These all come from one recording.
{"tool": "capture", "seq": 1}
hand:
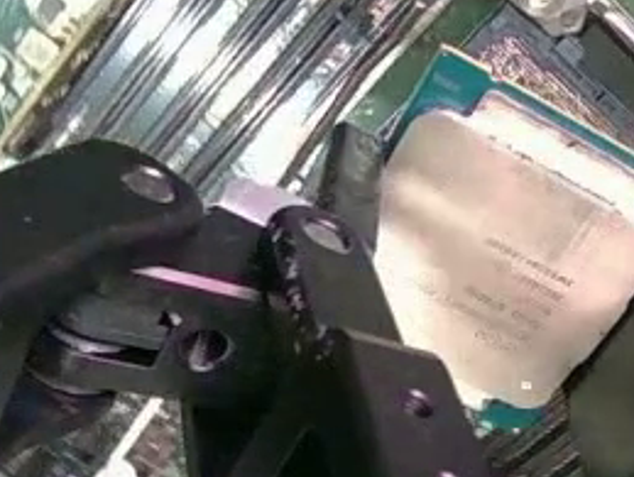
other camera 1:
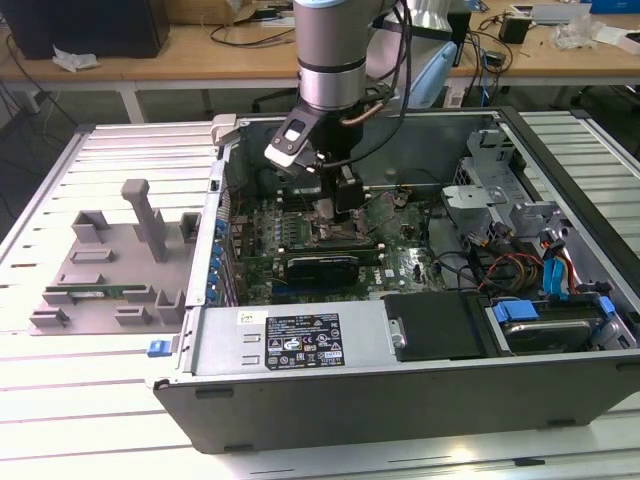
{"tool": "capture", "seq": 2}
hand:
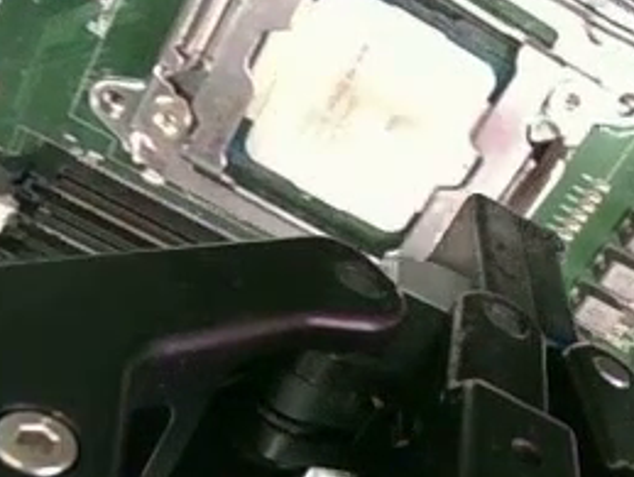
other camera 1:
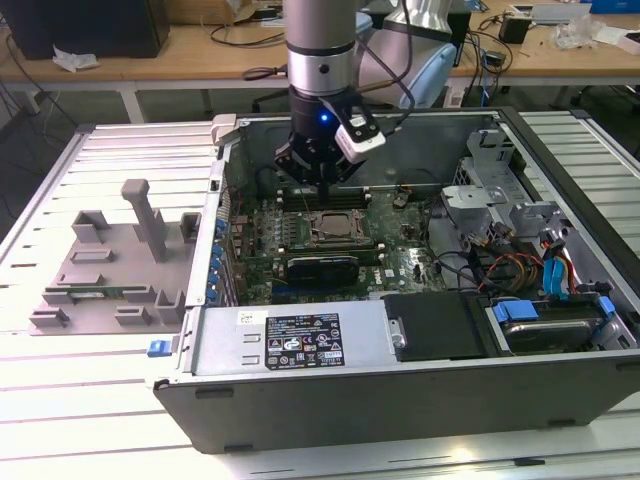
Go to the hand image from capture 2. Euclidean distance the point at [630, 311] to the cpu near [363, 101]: 8.2 centimeters
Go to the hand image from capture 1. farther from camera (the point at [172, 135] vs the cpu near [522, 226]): the point at [172, 135]
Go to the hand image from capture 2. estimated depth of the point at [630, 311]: 22.5 centimeters
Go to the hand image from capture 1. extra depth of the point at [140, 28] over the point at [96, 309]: 8.6 centimeters
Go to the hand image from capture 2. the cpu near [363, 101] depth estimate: 20.2 centimeters
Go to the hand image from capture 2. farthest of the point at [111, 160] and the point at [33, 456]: the point at [111, 160]
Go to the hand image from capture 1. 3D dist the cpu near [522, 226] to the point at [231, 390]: 5.4 centimeters
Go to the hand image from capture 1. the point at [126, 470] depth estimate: 18.9 centimeters
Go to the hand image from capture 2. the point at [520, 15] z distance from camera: 19.7 centimeters
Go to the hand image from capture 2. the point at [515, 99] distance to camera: 19.8 centimeters
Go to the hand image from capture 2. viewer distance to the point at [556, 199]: 21.5 centimeters
